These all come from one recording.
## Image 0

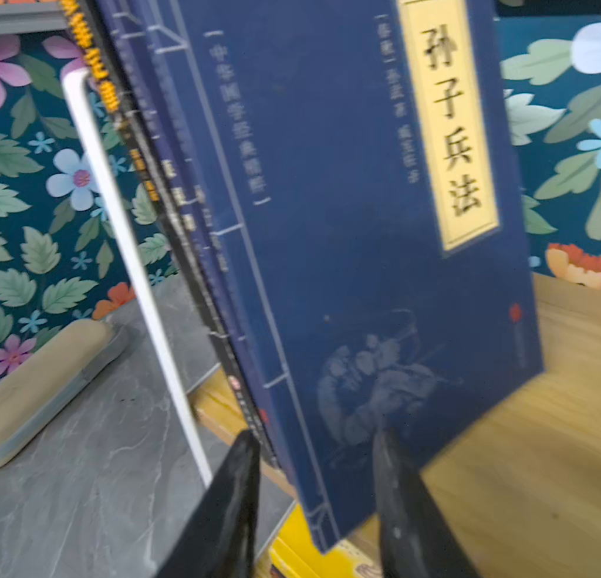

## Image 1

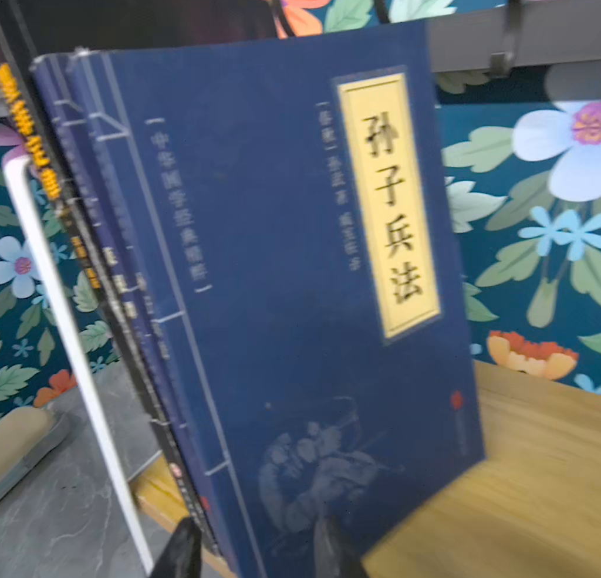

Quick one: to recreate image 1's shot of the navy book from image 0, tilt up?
yes
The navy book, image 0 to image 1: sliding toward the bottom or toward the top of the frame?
toward the bottom
